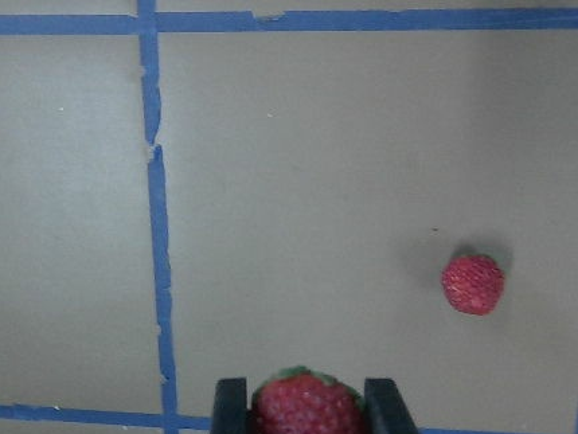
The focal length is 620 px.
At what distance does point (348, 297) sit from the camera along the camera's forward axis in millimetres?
354

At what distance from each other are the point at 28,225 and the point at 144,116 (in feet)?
0.313

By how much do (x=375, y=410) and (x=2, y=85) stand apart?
27.7 centimetres

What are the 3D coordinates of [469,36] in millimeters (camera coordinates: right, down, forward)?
(88, -88, 307)

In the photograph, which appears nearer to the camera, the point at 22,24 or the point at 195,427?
the point at 22,24

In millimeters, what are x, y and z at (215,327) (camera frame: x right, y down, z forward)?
(-43, 64, 364)

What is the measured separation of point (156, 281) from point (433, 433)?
18.6 cm

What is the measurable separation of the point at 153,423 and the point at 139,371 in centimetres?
3.7

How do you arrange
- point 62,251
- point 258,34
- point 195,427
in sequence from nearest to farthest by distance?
point 258,34
point 62,251
point 195,427

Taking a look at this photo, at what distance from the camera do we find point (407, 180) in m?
0.331

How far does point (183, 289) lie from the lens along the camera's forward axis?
0.358m

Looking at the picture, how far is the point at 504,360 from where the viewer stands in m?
0.360

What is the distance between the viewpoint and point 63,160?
33.8 cm

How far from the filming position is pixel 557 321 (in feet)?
1.152

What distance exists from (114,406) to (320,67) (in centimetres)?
23.9

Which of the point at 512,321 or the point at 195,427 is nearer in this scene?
the point at 512,321

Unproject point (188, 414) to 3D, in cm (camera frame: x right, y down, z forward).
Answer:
(-6.1, 12.1, 38.3)

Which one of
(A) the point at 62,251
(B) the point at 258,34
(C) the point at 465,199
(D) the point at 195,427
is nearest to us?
(B) the point at 258,34

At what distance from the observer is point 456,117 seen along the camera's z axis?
32.0 cm

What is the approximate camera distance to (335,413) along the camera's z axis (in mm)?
142

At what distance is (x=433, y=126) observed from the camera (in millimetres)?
322

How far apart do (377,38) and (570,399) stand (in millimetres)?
231

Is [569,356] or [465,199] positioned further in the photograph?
[569,356]
